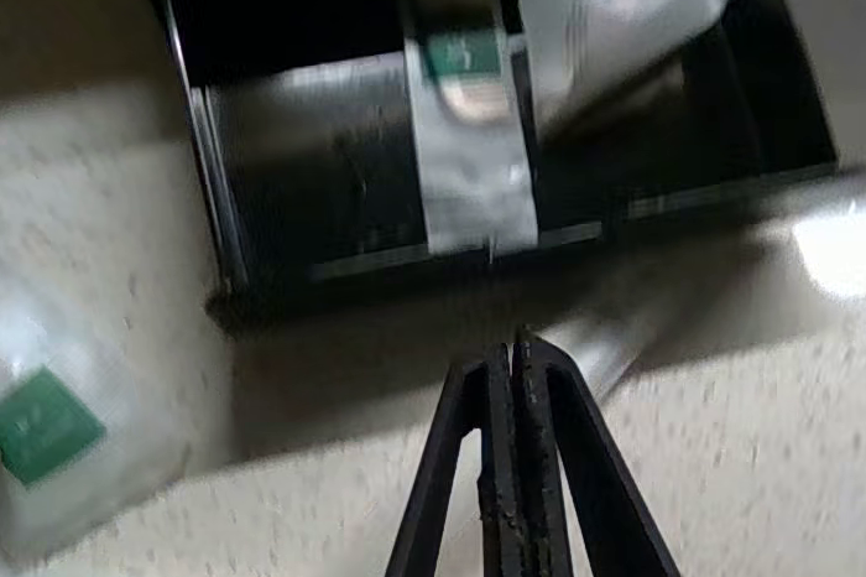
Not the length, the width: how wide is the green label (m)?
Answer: 0.028 meters
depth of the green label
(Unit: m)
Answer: 0.240 meters
